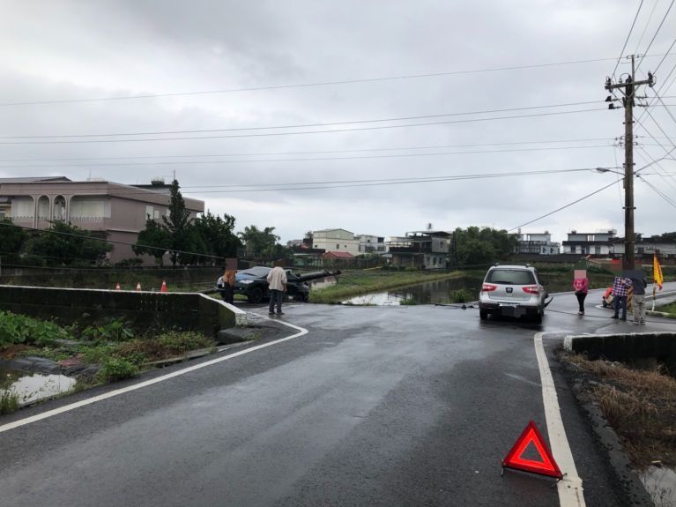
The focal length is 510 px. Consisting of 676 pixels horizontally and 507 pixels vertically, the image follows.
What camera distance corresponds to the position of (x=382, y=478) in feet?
13.1

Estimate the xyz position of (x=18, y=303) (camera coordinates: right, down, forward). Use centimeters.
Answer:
(-1055, 166, 1681)

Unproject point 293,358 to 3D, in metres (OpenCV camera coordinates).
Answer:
(-0.76, 1.78, 8.64)

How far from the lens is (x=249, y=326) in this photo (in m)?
12.0

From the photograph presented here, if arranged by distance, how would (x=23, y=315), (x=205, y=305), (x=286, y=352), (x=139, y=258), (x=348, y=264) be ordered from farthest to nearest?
(x=348, y=264) → (x=139, y=258) → (x=23, y=315) → (x=205, y=305) → (x=286, y=352)

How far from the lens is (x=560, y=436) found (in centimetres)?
506

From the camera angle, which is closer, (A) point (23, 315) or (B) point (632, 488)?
(B) point (632, 488)

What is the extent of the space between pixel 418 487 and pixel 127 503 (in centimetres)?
210

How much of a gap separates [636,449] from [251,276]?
56.5 feet

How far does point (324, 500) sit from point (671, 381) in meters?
7.83

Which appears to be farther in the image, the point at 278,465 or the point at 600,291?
the point at 600,291

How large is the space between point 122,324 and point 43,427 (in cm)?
948

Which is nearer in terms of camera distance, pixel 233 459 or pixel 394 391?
pixel 233 459

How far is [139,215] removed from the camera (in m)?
40.5

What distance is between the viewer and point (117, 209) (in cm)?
3814

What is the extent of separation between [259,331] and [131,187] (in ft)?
108

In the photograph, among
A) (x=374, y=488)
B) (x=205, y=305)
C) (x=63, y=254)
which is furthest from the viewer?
(x=63, y=254)

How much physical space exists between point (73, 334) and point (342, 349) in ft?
31.2

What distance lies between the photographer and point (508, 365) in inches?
331

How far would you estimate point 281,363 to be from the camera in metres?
8.20

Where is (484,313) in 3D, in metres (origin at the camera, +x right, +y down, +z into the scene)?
(4.38, 1.80, 15.25)

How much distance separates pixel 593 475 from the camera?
4.19 metres

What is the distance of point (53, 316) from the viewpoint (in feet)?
52.3
